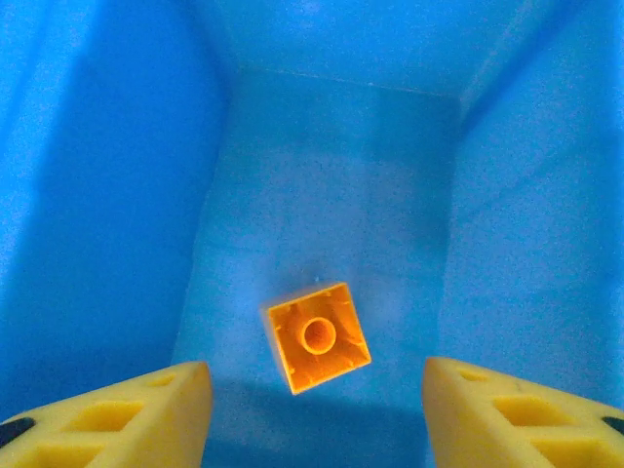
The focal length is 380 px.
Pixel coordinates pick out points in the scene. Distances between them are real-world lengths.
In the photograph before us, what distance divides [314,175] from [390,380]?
10.9cm

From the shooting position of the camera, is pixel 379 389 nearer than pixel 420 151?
Yes

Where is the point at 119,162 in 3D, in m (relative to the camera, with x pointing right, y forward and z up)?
(-0.061, 0.119, 0.023)

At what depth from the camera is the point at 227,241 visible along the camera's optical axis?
19.3 cm

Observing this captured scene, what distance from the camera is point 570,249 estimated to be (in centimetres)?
10.3

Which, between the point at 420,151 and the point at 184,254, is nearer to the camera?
the point at 184,254

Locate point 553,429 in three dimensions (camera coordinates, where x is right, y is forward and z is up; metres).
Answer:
(0.038, 0.059, -0.031)

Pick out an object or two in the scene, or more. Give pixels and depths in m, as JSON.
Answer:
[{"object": "orange brick", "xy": [319, 336], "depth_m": 0.150}]

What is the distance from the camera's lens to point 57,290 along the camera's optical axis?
0.099 metres

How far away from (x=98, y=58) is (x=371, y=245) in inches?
5.38

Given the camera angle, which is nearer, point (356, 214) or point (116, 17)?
point (116, 17)

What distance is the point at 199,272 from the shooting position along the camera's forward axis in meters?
0.190

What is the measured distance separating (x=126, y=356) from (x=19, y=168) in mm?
80

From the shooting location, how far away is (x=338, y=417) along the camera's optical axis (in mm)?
176

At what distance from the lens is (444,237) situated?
19.1 cm

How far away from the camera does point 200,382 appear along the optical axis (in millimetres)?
87

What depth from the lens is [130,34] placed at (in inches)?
4.51

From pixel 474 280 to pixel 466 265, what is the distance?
12 millimetres
